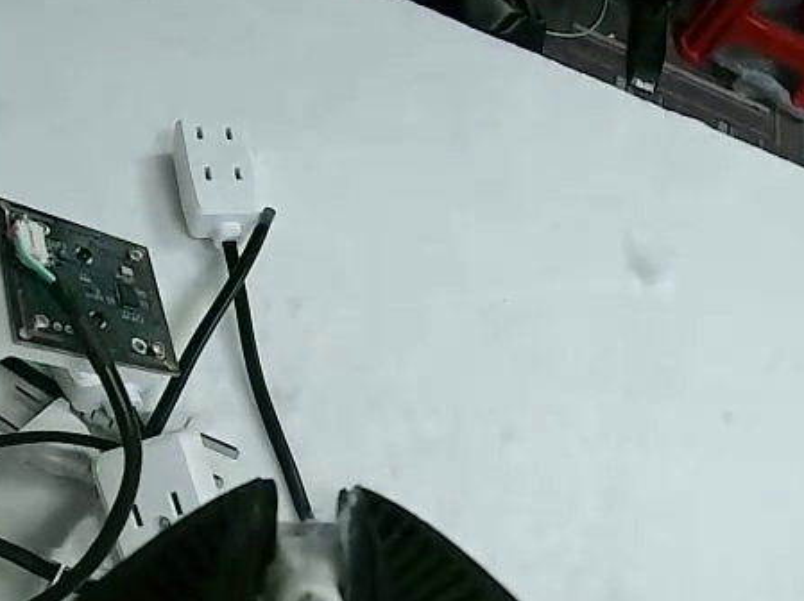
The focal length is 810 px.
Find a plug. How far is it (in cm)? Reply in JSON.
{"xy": [213, 161], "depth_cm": 32.2}
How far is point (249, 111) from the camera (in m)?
0.368
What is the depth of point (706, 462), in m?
0.337
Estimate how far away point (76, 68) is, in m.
0.355
